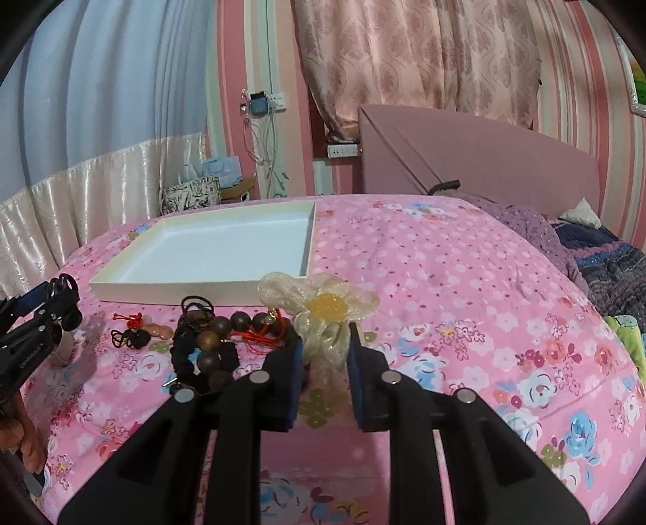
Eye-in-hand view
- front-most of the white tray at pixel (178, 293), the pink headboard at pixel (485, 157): the white tray
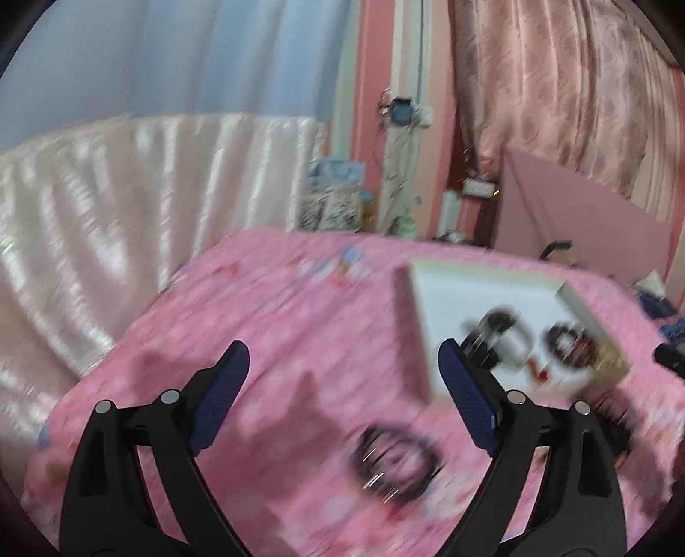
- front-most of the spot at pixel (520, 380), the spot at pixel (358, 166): the spot at pixel (520, 380)
